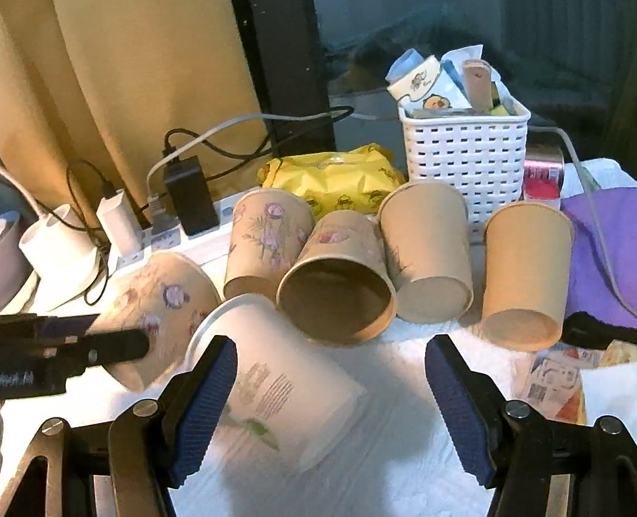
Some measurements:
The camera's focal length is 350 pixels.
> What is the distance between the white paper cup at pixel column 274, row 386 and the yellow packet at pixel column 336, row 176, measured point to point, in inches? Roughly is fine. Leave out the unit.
7
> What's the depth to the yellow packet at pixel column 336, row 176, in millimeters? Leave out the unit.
287
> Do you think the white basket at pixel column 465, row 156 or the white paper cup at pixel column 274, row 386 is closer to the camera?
white paper cup
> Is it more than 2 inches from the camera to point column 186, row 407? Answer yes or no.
Yes.
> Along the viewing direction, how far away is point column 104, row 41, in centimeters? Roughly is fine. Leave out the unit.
23
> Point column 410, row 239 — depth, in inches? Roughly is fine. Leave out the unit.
8
